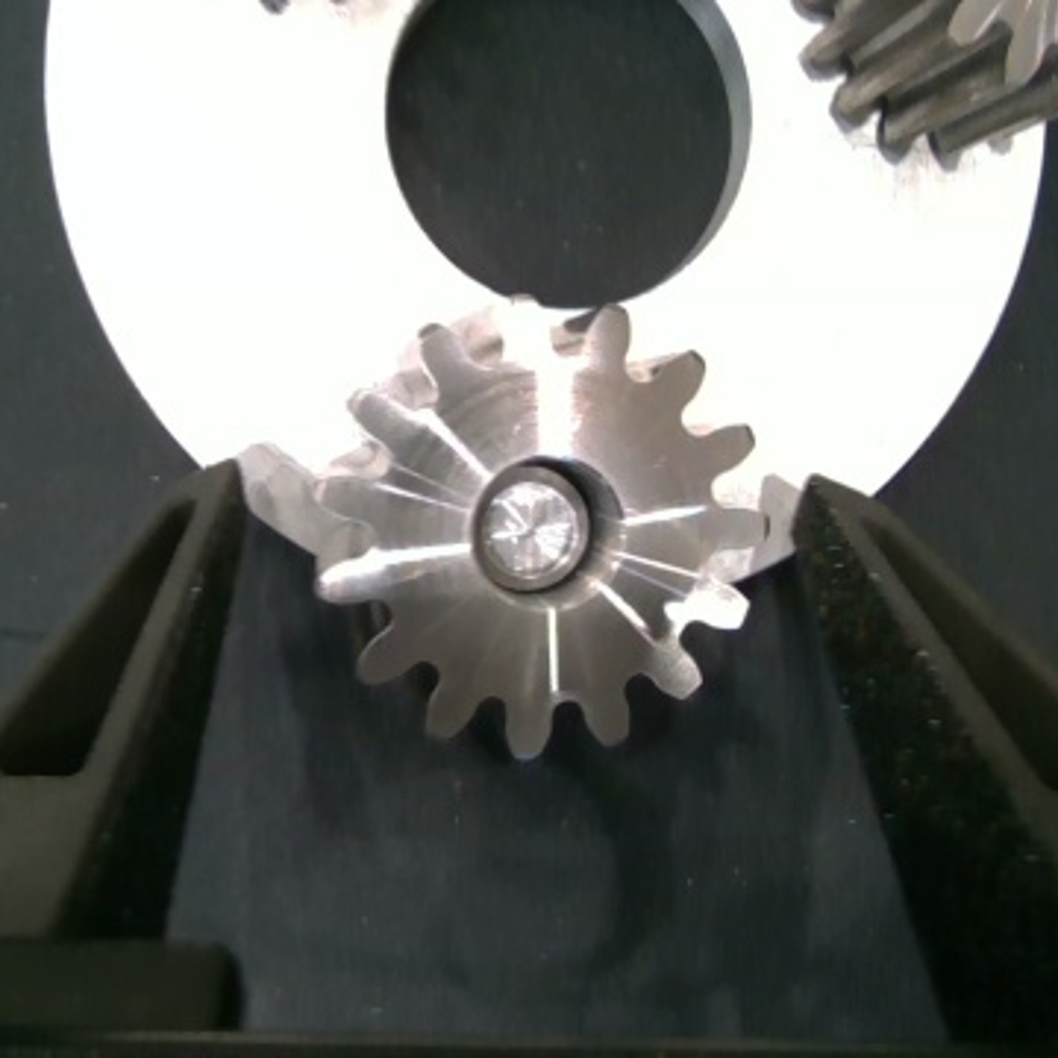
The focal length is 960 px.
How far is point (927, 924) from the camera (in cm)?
9.1
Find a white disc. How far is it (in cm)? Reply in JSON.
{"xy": [268, 277], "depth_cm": 12.6}
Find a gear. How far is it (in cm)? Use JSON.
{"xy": [548, 542], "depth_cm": 10.7}
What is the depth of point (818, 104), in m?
0.13
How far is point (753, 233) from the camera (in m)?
0.13
